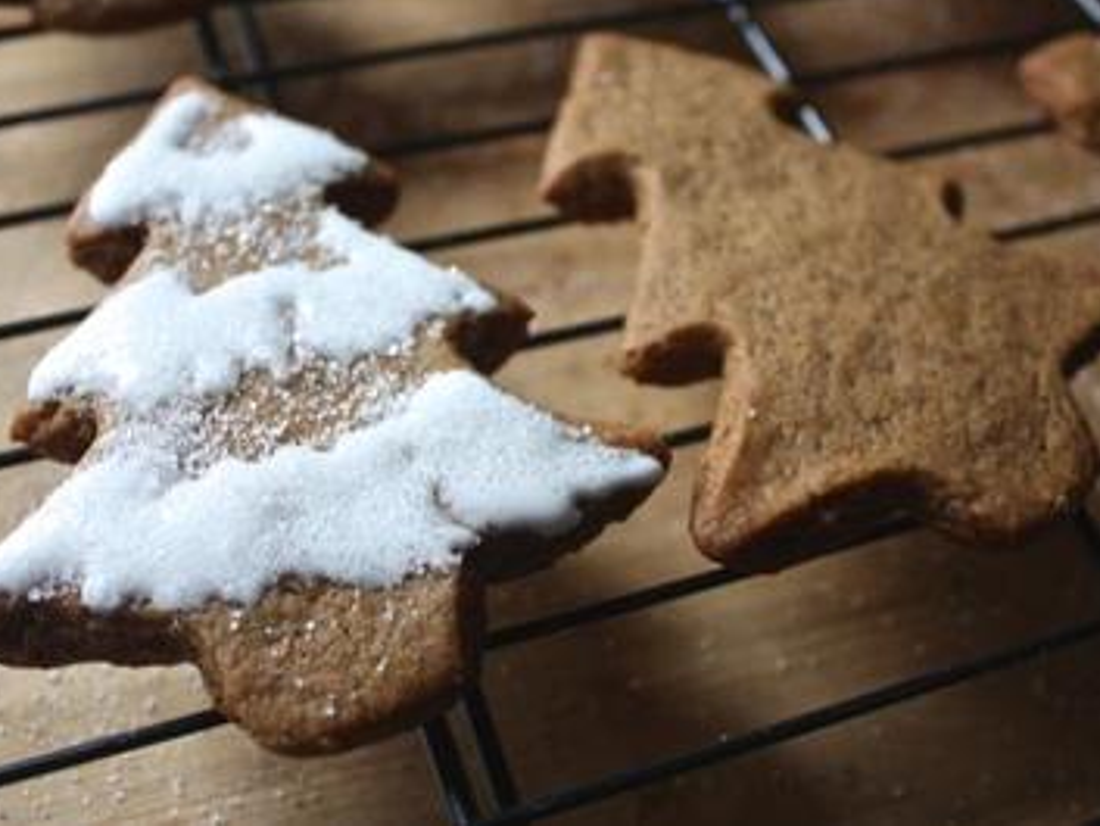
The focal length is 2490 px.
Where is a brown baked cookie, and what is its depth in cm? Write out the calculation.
Pixel: (282, 444)
Edges: (163, 101), (387, 730)
Size in the image = sqrt((387 - 163)^2 + (730 - 101)^2) = 668 px
Physical size ≈ 7.0 cm
Depth = focal length * physical size / size in the image = 2490 * 7.0 / 668 = 26.1 cm
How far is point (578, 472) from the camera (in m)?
0.260
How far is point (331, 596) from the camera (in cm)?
25.1
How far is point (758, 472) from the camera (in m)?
0.267
